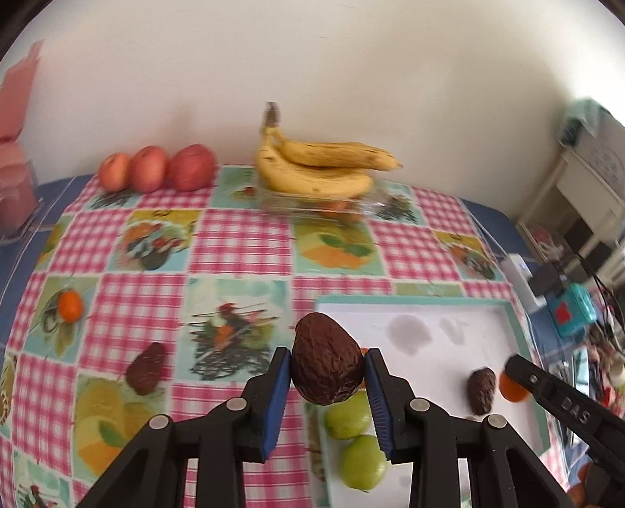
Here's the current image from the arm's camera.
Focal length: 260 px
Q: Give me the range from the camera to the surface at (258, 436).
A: about 5.8cm
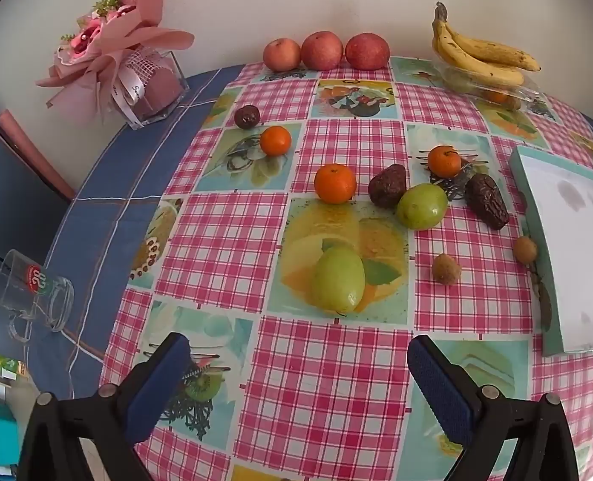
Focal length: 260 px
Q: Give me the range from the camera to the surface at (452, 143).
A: about 25.7cm
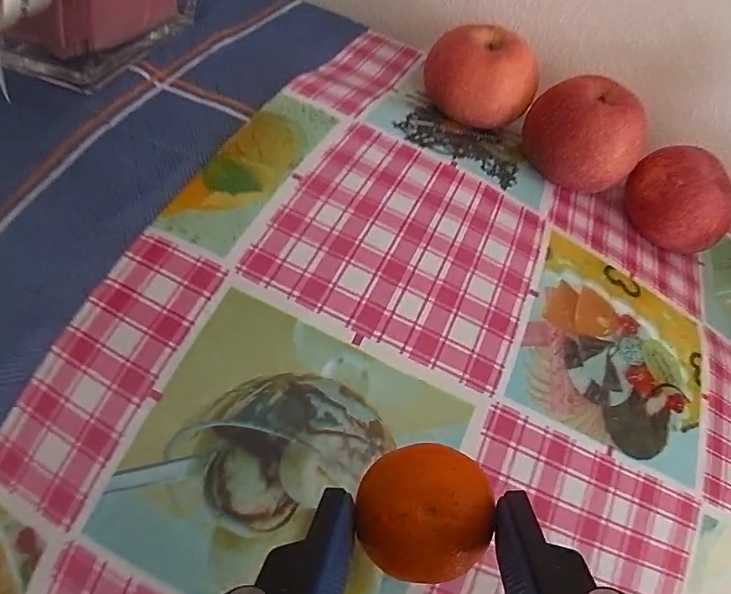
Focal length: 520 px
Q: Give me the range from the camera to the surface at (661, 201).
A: about 27.3cm
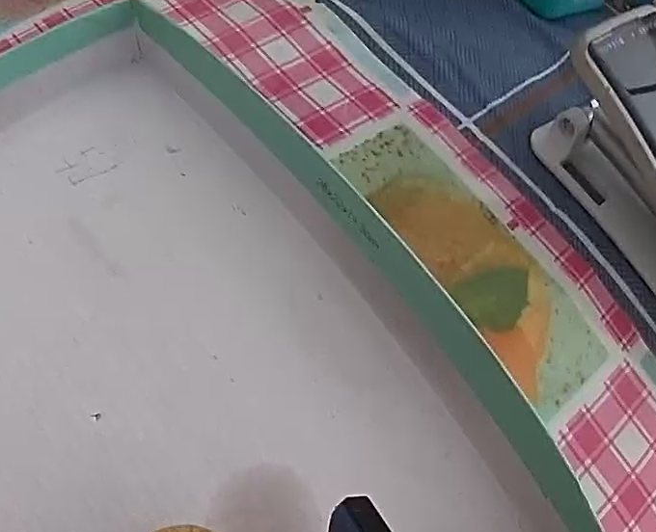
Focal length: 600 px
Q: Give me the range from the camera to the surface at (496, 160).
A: about 22.3cm
